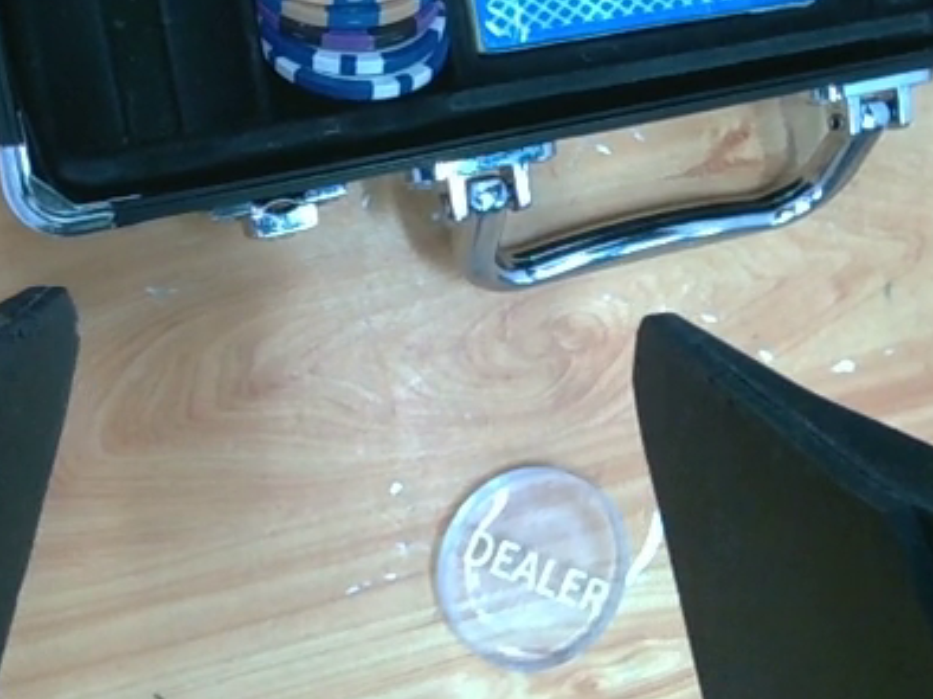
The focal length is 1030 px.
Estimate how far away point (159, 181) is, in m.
0.20
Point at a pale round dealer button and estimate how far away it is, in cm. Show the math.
Position in the image: (529, 555)
Edges: (488, 656), (578, 476)
Span in pixels = √((578 − 488)² + (656 − 476)²) = 201 px
Actual span ≈ 5.0 cm
Distance = focal length × actual span / span in pixels = 1030 × 5.0 / 201 = 25.6 cm
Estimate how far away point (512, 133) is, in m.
0.22
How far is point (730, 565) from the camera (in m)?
0.11
